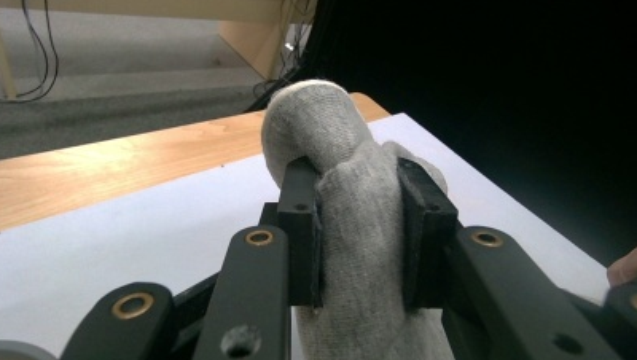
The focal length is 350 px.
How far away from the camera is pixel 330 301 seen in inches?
3.41

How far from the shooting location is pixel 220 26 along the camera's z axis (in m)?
2.232

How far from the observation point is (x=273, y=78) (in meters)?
2.018

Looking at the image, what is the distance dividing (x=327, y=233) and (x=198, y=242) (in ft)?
0.852

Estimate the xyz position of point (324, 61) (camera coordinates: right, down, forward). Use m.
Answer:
(0.024, -0.530, 1.544)

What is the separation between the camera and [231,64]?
2009 mm

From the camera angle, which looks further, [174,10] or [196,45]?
[196,45]

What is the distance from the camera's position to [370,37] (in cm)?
135.3

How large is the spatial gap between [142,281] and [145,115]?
54.32 inches

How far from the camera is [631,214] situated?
2.568 ft

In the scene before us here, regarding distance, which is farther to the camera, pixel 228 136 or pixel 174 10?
pixel 174 10

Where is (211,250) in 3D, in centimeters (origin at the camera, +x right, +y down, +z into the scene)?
(-9.9, 6.5, 31.6)

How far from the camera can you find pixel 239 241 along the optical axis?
7.1 centimetres

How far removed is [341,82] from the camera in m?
1.534

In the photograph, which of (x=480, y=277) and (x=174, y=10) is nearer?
(x=480, y=277)

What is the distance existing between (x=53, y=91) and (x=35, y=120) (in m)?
0.196

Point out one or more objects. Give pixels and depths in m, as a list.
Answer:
- garment (360, 228): 0.086 m

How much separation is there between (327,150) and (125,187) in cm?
33.0
